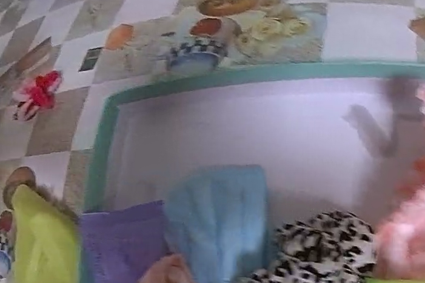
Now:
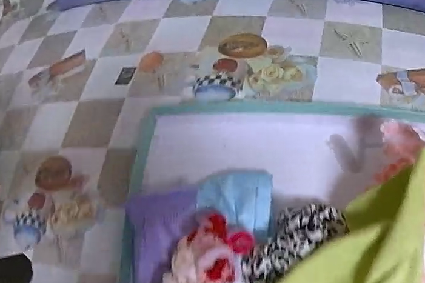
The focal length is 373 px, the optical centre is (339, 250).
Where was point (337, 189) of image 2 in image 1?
[363, 184]
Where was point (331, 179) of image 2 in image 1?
[353, 168]
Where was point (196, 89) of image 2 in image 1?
[170, 63]
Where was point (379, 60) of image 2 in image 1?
[411, 1]
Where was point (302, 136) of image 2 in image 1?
[310, 109]
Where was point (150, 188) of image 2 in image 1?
[114, 199]
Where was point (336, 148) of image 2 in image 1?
[358, 124]
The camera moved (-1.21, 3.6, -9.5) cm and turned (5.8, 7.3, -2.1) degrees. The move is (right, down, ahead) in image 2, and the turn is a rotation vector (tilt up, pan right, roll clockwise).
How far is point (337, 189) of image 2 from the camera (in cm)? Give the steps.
Same point in image 1: (363, 184)
Lens distortion: small
Corrected for the turn = (363, 184) rotated by (-5.8, -7.3, 2.1) degrees = (317, 222)
Shift in y = 222 − 189 = 33 px
Pixels from centre = 222 − 250 = -28 px
Depth = (focal length × move down − pixels from centre × move ahead) / shift = (373 × 3.6 − (-28) × (-9.5)) / 33 = (1342.8 − 266) / 33 = 1076.8 / 33 = 32.6 cm
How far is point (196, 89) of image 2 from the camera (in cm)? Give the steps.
Same point in image 1: (170, 63)
Lens distortion: too large to triangulate
Depth by eye ≈ 33.3 cm
